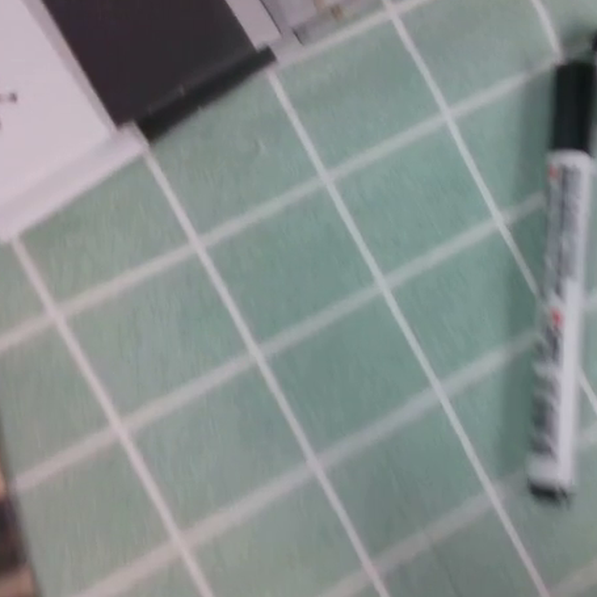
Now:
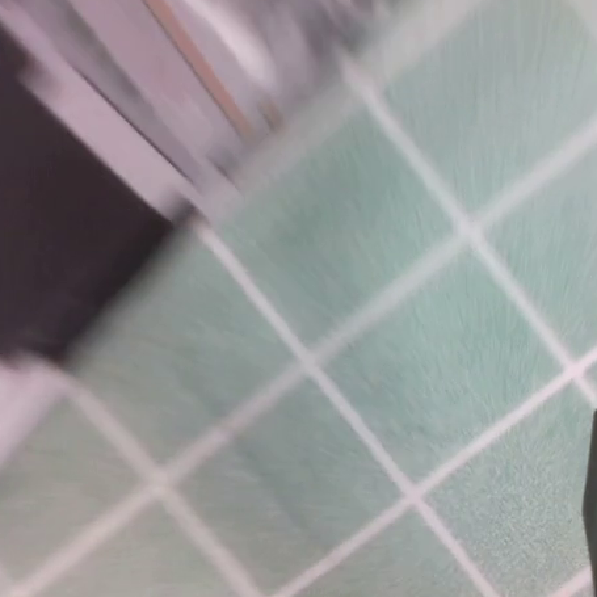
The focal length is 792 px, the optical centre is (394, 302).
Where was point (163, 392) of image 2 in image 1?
[219, 179]
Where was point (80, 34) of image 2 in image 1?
out of view
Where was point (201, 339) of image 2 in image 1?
[255, 148]
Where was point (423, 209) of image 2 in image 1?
[419, 95]
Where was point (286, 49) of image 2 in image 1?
out of view
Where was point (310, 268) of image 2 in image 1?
[339, 116]
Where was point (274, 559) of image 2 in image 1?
[272, 314]
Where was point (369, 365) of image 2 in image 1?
[364, 190]
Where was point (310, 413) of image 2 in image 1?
[318, 216]
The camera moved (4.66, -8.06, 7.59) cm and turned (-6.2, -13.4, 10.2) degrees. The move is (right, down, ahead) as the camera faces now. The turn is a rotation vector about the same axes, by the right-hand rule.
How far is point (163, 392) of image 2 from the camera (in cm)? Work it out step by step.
In image 1: (219, 179)
Lens distortion: small
Without the rotation = (219, 179) rotated by (6.2, 13.4, -10.2) degrees = (378, 111)
Shift in y = 111 - 392 = -281 px
Pixels from centre = 111 - 302 = -191 px
Depth = (focal length * move down - pixels from centre * move ahead) / shift = (792 * (-8.06) - (-191) * 7.59) / (-281) = (-6383.52 - (-1449.69)) / (-281) = -4933.83 / (-281) = 17.6 cm
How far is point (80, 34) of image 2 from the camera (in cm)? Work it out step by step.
In image 1: out of view, so can't triangulate
Estimated depth ≈ 15.3 cm
